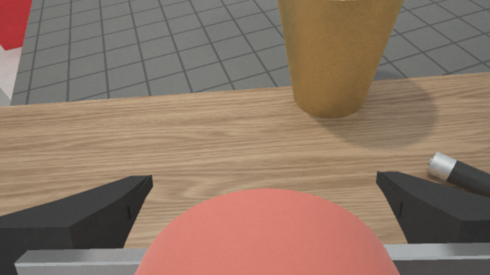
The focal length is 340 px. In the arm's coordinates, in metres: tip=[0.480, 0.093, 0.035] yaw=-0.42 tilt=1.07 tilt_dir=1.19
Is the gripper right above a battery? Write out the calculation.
Battery: at (475, 180)
Where the gripper would land if it went straight down: (271, 237)
Gap right in the image: about 0.117 m
Gap up in the image: about 0.024 m
Image right, in the arm's axes = (cos(yaw), sin(yaw)) = (cos(-0.42), sin(-0.42)) = (0.913, -0.408)
Image up, in the arm's axes = (-sin(yaw), cos(yaw)) = (0.408, 0.913)
Move = gap right * image right + gap up * image up = 0.117 * (0.913, -0.408) + 0.024 * (0.408, 0.913) = (0.117, -0.026) m
Goal = tip + move = (0.480, 0.093) + (0.117, -0.026) = (0.597, 0.067) m
Distance to move = sqrt(0.117^2 + (-0.026)^2) = 0.120 m
Lined up (within 0.02 m)? 0.120 >= 0.02, so no
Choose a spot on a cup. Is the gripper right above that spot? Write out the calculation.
Cup: at (338, 27)
Where the gripper would land if it went straight down: (271, 237)
Gap right in the image: about 0.043 m
Gap up in the image: about 0.081 m
Image right, in the arm's axes = (cos(yaw), sin(yaw)) = (cos(-0.42), sin(-0.42)) = (0.913, -0.408)
Image up, in the arm's axes = (-sin(yaw), cos(yaw)) = (0.408, 0.913)
Move = gap right * image right + gap up * image up = 0.043 * (0.913, -0.408) + 0.081 * (0.408, 0.913) = (0.072, 0.056) m
Goal = tip + move = (0.480, 0.093) + (0.072, 0.056) = (0.552, 0.149) m
Distance to move = sqrt(0.072^2 + 0.056^2) = 0.091 m
Lined up (within 0.02 m)? 0.091 >= 0.02, so no
